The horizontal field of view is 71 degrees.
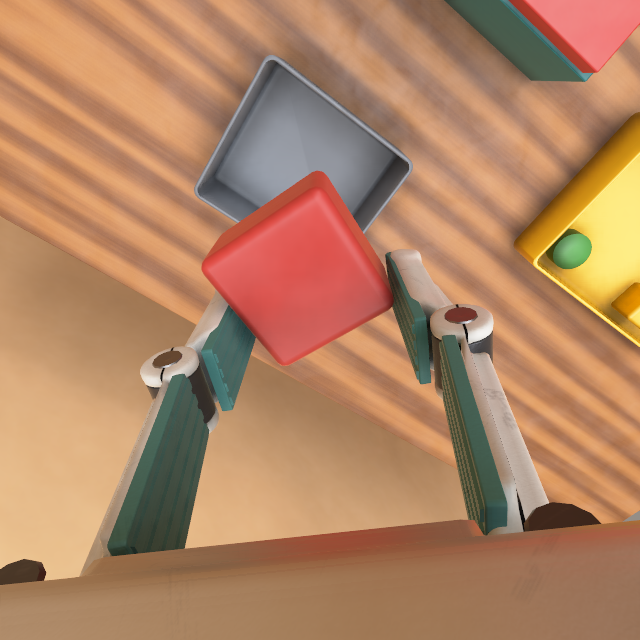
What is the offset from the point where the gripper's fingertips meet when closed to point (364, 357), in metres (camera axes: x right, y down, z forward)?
(0.068, 0.061, 0.512)

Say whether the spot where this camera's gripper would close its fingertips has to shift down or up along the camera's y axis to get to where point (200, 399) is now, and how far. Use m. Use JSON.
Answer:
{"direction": "down", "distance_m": 0.028}

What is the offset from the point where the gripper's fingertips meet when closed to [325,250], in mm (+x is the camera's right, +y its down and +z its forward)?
(2, -18, -29)

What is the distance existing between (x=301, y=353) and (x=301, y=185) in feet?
0.193

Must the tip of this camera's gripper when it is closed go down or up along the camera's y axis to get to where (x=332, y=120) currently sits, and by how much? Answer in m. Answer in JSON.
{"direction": "up", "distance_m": 0.229}

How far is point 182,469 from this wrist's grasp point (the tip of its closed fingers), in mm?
81

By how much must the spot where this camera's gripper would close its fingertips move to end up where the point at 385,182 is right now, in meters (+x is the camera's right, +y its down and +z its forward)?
(0.077, -0.157, 0.350)

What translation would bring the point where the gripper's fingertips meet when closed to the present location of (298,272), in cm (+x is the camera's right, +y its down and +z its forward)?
(-0.7, -1.2, -2.5)

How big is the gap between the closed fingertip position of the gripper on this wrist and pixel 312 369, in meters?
0.529

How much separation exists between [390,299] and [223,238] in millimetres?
64

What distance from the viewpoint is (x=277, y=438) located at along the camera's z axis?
1.122m

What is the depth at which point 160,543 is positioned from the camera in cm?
9.2

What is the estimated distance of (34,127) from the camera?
0.531 m

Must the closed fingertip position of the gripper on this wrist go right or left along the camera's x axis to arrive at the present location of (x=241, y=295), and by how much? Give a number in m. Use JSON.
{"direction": "left", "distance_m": 0.027}

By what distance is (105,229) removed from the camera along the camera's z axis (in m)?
0.590

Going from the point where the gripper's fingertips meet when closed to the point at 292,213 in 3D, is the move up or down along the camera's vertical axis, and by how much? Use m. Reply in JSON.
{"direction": "up", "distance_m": 0.029}

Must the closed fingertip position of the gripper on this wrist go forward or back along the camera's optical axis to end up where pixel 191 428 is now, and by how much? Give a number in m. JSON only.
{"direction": "back", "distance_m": 0.049}

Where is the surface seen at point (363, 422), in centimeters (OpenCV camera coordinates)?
(13.8, 32.6, 142.0)

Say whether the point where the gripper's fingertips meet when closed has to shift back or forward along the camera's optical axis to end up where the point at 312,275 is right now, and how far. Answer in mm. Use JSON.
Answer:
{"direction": "back", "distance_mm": 24}

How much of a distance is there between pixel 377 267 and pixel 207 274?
0.190ft
